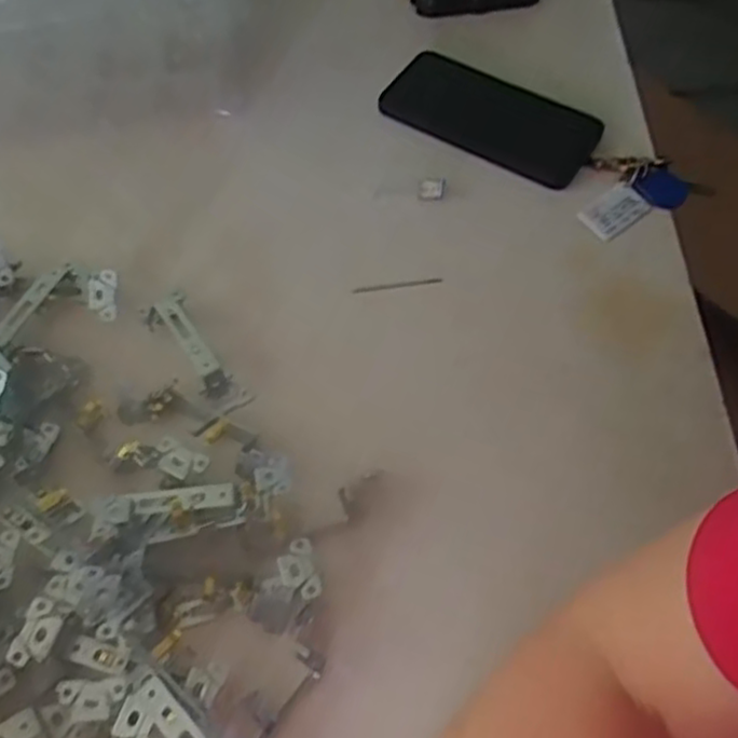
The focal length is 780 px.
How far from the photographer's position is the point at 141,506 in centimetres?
43.7

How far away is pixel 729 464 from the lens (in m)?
0.482

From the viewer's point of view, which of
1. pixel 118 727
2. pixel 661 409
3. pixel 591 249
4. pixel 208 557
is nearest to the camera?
pixel 118 727

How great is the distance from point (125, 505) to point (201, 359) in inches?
4.01

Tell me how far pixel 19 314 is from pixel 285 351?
17.4cm

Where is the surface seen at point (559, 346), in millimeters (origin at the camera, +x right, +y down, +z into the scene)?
(126, -15, 519)

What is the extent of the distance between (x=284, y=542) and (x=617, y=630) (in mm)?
191

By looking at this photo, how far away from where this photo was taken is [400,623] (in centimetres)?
41.9

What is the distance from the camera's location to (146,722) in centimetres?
37.5

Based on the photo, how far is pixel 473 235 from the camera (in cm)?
55.8

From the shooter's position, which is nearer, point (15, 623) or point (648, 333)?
point (15, 623)

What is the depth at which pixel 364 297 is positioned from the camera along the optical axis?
53.2 cm

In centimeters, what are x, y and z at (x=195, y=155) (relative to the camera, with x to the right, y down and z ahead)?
(-13.3, -16.4, 60.3)

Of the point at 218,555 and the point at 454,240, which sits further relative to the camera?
the point at 454,240

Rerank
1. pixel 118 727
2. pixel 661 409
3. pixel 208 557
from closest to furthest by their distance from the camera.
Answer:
pixel 118 727 < pixel 208 557 < pixel 661 409

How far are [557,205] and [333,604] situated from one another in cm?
32.9

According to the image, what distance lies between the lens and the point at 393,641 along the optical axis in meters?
0.414

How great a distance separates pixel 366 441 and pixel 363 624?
5.09 inches

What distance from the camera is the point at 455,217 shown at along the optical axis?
0.569m

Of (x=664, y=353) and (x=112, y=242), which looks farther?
(x=112, y=242)

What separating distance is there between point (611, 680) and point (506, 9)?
0.562 meters

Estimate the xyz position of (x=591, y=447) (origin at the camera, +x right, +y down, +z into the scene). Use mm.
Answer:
(142, 50, 499)

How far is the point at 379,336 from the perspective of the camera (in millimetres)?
527
